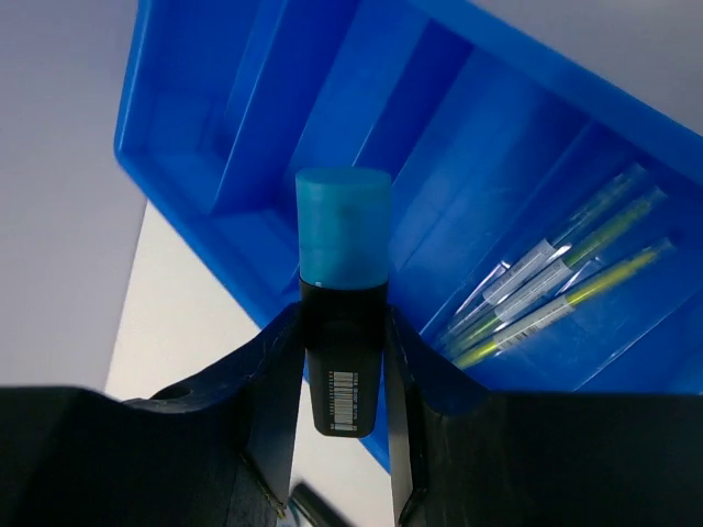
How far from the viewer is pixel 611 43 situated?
0.198 m

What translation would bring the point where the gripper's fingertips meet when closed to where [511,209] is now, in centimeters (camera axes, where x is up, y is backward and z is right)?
(4.7, -8.7, 8.8)

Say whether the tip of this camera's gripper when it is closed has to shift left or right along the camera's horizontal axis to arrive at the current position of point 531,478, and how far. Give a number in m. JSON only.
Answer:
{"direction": "right", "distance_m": 0.018}

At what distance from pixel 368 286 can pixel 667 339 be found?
168 millimetres

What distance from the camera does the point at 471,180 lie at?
24.6cm

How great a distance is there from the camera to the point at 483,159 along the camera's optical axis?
240 millimetres

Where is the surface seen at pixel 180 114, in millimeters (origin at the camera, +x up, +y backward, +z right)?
(107, -316, -133)

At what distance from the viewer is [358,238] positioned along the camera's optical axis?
0.119 meters

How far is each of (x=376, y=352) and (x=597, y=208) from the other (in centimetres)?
14.0

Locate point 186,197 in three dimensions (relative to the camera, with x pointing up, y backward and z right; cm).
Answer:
(4.4, -30.2, -12.3)

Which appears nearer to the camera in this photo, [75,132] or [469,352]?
[469,352]

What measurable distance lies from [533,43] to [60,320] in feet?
1.762

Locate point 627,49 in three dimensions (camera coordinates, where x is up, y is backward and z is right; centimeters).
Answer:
(9.6, -19.5, 12.2)

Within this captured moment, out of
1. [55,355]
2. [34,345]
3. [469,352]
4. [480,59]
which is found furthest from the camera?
[55,355]

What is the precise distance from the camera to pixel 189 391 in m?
0.075

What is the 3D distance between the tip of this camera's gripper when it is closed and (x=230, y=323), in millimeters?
293

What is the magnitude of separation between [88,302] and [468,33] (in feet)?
1.655

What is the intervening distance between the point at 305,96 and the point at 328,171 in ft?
0.599

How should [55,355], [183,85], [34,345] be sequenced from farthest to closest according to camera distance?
[55,355] → [34,345] → [183,85]

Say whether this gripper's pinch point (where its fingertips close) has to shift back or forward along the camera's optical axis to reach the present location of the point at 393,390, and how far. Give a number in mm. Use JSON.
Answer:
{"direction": "back", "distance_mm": 54}

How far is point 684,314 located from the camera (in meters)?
0.199

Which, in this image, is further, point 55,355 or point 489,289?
point 55,355

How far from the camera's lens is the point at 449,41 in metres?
0.208

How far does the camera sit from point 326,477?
0.379 metres

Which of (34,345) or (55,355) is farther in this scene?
(55,355)

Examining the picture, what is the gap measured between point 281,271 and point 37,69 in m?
0.233

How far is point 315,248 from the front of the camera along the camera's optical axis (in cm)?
12.2
